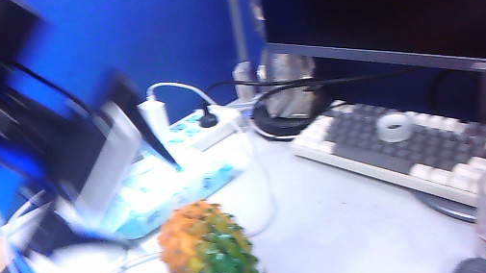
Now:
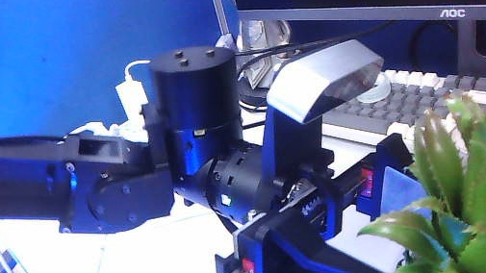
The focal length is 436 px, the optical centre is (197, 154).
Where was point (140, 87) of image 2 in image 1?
[162, 108]
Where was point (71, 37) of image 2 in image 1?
[99, 55]
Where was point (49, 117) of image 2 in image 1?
hidden
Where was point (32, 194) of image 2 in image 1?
moved
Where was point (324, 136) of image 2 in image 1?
[344, 171]
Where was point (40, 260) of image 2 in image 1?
out of view
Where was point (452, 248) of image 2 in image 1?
moved
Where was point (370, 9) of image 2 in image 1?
[401, 54]
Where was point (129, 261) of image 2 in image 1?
out of view
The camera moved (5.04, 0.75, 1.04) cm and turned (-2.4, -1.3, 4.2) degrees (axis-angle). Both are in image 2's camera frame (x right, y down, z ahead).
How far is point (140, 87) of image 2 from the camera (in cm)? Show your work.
Same point in image 1: (162, 108)
Lens distortion: small
Without the rotation = (162, 108) rotated by (2.4, 1.3, -4.2) degrees = (168, 92)
Parallax in x = 168 - 140 = 28 px
Pixels from centre = 168 - 197 = -29 px
Depth = (focal length · move right - pixels from centre · move ahead) / parallax = (436 · 5.04 - (-29) · 1.04) / 28 = (2197.44 - (-30.16)) / 28 = 2227.6 / 28 = 79.6 cm
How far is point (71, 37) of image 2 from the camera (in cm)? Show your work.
Same point in image 1: (99, 55)
Lens distortion: small
Without the rotation = (99, 55) rotated by (2.4, 1.3, -4.2) degrees = (101, 43)
Parallax in x = 101 - 71 = 30 px
Pixels from centre = 101 - 197 = -96 px
Depth = (focal length · move right - pixels from centre · move ahead) / parallax = (436 · 5.04 - (-96) · 1.04) / 30 = (2197.44 - (-99.84)) / 30 = 2297.28 / 30 = 76.6 cm
